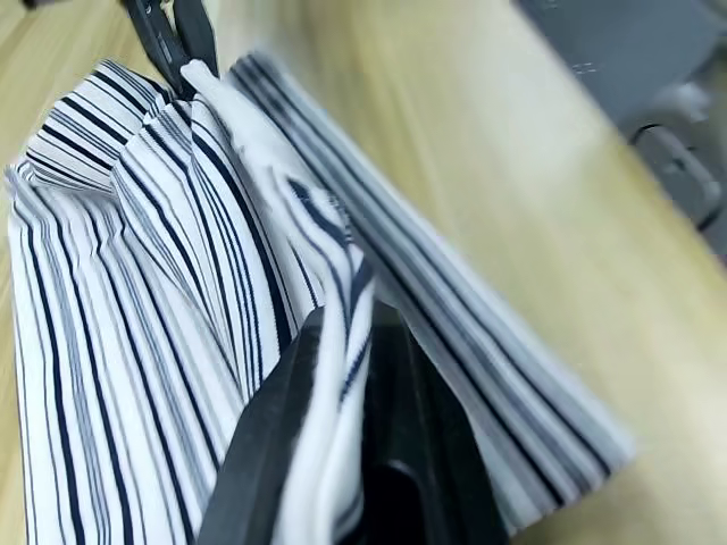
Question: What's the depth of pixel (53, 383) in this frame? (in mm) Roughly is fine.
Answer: 144mm.

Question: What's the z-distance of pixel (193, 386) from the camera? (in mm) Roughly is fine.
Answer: 126mm.

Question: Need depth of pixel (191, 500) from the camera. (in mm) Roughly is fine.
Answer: 112mm.

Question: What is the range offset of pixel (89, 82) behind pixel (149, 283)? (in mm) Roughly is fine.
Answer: 42mm.

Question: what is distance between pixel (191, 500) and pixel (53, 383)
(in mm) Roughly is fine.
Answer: 86mm.

